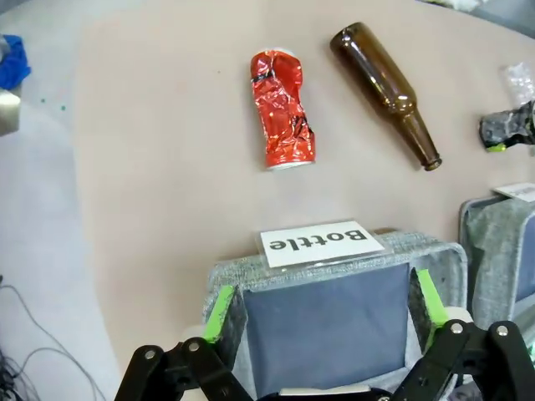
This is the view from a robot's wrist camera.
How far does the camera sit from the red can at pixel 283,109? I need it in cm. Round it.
29 cm.
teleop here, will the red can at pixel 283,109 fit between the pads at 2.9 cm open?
no
